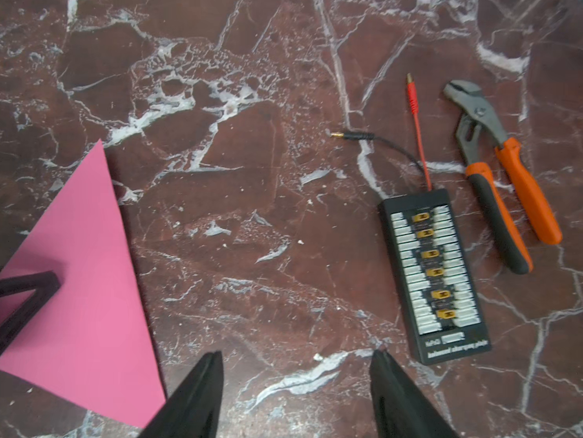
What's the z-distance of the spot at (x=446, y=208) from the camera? roughly 10.2 inches
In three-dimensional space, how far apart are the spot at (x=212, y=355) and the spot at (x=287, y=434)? roughly 7.7 inches
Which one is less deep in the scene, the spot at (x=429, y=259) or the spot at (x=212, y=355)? the spot at (x=212, y=355)
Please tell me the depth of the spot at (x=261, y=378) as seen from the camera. roughly 9.6 inches
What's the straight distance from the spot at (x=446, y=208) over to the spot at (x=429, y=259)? roughly 2.0 inches
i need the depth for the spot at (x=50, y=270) roughly 9.0 inches
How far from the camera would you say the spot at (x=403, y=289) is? roughly 9.8 inches
